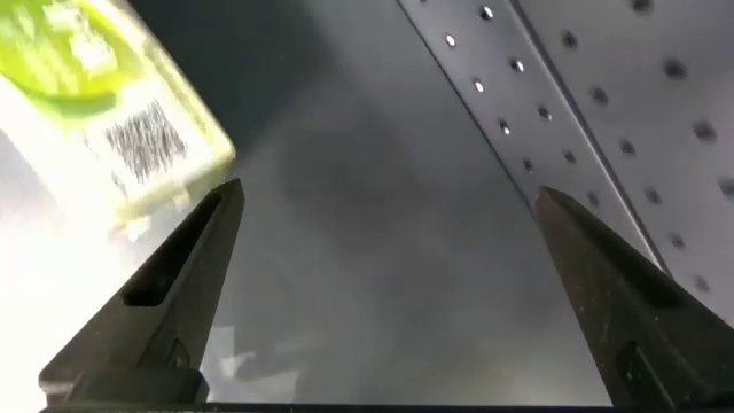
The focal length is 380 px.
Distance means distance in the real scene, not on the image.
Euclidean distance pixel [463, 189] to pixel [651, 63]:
0.09 m
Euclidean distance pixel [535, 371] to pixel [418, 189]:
0.12 m
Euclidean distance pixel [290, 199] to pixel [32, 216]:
0.10 m
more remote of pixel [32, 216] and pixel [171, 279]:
pixel [32, 216]
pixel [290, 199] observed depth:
0.17 m
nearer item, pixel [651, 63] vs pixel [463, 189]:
pixel [651, 63]
